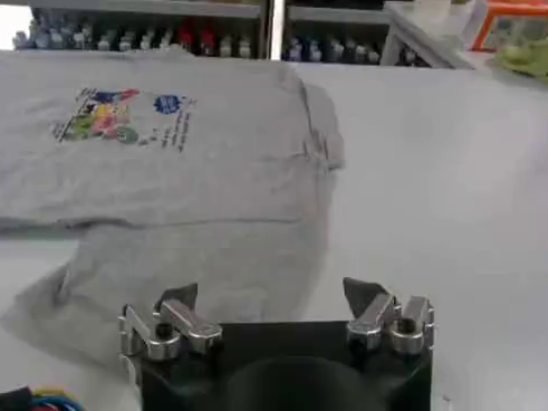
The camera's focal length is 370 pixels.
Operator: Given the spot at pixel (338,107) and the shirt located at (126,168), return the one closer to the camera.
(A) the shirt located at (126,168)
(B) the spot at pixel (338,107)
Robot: (A) the shirt located at (126,168)
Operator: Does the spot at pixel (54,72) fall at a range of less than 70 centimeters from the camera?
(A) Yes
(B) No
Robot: (A) Yes
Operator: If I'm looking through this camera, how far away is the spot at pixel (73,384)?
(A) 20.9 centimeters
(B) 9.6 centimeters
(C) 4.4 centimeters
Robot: (A) 20.9 centimeters
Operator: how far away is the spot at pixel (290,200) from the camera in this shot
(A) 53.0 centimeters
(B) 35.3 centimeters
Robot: (B) 35.3 centimeters
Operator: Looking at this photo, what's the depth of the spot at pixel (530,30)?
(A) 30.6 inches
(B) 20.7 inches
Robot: (A) 30.6 inches
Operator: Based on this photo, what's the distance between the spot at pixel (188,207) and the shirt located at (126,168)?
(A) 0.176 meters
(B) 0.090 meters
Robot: (B) 0.090 meters
